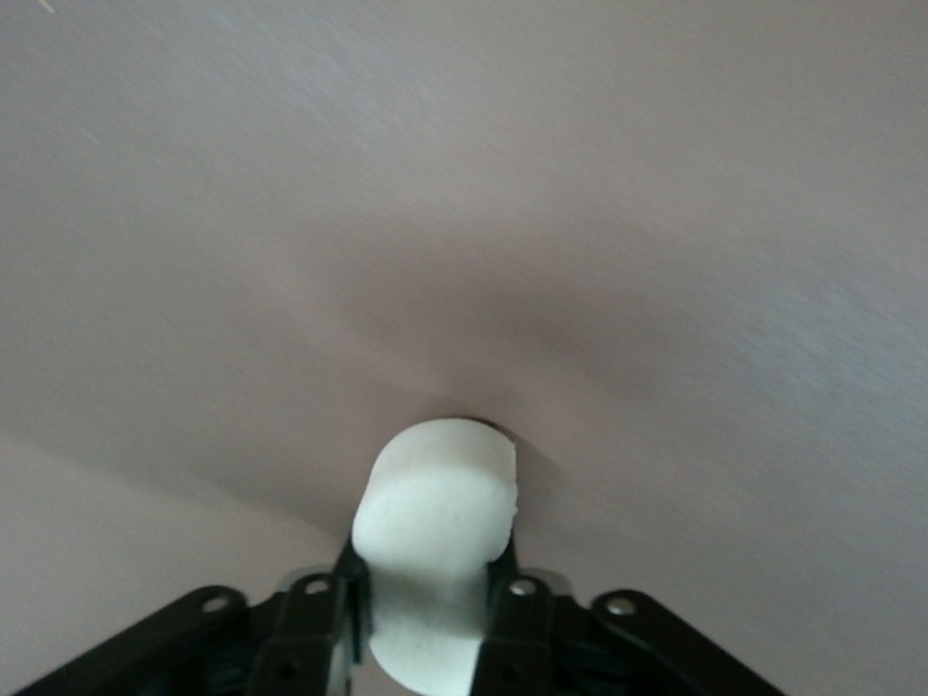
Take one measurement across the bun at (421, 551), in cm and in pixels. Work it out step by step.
Real size ≈ 3.3 cm
Opposite edges: (351, 533), (488, 568)
Size in pixels = √((488 - 351)² + (568 - 533)²) = 141 px
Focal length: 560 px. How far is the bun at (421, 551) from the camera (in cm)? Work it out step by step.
Depth = focal length · real size / size in pixels = 560 · 3.3 / 141 = 13.1 cm
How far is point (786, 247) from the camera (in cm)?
13.5
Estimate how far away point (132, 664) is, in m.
0.09
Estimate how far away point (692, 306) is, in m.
0.14
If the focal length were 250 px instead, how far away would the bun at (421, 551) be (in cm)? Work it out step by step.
Depth = focal length · real size / size in pixels = 250 · 3.3 / 141 = 5.9 cm
